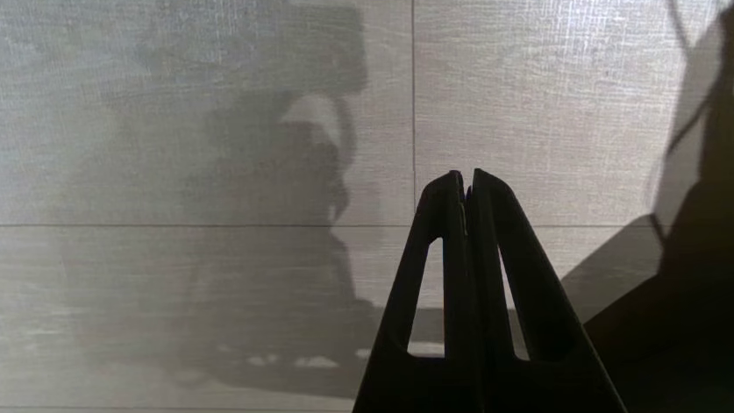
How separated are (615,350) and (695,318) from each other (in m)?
0.072

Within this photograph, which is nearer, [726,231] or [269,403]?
[726,231]

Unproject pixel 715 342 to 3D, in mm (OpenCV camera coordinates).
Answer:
(299, 117, 467)

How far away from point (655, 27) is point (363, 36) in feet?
0.663

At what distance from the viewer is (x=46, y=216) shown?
1.607 ft

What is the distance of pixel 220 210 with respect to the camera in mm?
469

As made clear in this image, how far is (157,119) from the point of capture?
1.459 ft

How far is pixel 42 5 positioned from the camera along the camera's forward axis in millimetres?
421

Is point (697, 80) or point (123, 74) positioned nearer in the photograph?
point (697, 80)

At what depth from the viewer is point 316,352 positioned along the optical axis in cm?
51.8

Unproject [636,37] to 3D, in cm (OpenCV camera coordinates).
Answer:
(18.7, -11.8, 38.4)

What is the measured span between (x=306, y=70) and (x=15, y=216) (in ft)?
0.908

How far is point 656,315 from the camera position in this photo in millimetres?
468

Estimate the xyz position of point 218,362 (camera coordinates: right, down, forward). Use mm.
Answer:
(-134, 142, 534)

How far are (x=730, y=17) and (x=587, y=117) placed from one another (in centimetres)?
11.5

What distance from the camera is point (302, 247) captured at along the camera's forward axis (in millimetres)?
475

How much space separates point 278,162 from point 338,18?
0.384ft

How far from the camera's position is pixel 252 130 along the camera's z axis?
1.442ft

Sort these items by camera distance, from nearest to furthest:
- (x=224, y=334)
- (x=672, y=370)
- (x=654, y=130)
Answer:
(x=654, y=130) < (x=672, y=370) < (x=224, y=334)

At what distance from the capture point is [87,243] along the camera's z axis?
0.496 m

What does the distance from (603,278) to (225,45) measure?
1.132 feet

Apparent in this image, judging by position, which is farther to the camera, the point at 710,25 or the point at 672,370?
the point at 672,370

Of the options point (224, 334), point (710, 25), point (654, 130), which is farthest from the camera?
point (224, 334)
